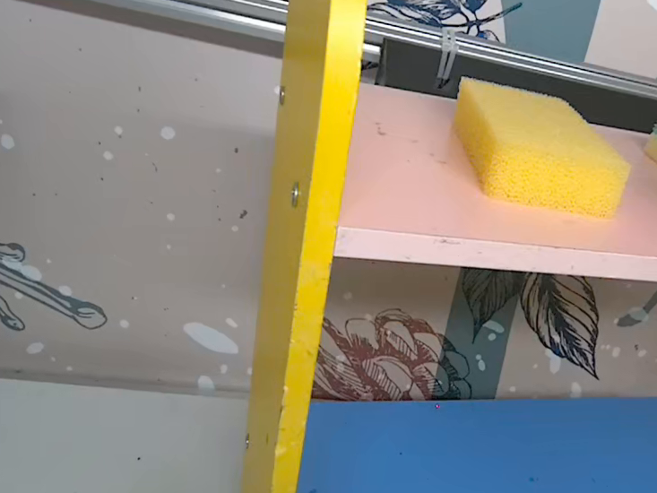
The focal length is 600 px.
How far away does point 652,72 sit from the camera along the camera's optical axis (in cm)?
60.1

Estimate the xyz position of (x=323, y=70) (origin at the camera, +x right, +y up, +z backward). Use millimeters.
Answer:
(0, 55, -208)

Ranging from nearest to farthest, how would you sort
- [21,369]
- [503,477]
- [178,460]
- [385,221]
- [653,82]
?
[385,221] → [503,477] → [653,82] → [178,460] → [21,369]

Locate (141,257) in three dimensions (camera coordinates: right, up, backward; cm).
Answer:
(-19.4, -1.2, -71.1)

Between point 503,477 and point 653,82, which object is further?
point 653,82

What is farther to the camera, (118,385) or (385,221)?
(118,385)

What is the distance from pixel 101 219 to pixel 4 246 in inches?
4.06

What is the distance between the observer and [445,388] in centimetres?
78.5

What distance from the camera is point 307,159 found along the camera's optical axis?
230 mm

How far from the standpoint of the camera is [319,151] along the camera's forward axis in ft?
0.706

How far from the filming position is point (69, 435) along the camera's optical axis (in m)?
0.676

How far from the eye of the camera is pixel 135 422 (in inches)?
27.51

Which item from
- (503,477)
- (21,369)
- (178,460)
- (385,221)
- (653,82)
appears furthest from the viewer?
(21,369)

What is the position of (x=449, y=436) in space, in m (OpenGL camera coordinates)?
(0.109, -0.157, -0.519)

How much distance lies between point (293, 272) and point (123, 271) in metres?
0.506

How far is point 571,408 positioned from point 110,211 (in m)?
0.510

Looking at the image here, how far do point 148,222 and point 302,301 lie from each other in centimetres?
48.5

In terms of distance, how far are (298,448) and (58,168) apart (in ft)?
1.597

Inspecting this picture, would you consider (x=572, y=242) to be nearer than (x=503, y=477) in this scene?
Yes

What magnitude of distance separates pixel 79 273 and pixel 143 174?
0.136 m

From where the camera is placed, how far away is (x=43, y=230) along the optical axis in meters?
0.701

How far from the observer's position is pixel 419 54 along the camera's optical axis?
21.50 inches

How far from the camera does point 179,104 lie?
2.092 ft
